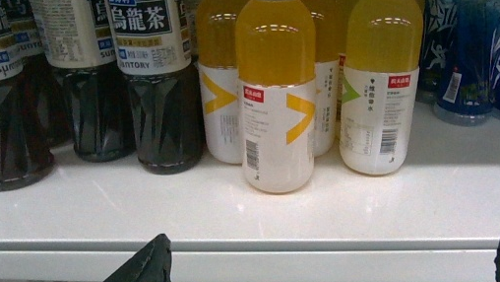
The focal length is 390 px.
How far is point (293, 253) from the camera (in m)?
0.299
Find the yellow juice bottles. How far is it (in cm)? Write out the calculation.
Pixel: (276, 77)
Edges: (238, 77), (315, 77)
Span in pixels = 315 - 238 = 77 px
Actual span ≈ 5.9 cm
Distance = focal length × actual span / span in pixels = 390 × 5.9 / 77 = 29.9 cm
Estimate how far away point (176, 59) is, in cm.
32.9
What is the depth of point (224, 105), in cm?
35.1
